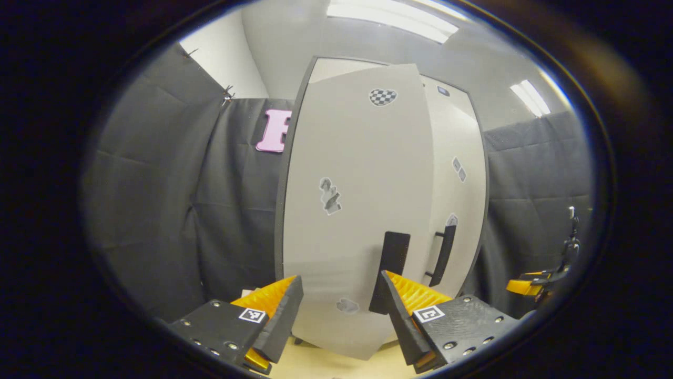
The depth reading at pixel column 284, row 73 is 156.4 centimetres.
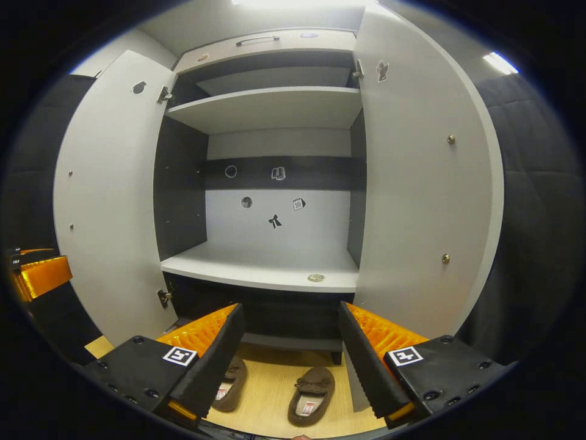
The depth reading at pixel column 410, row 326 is 15.1 centimetres.
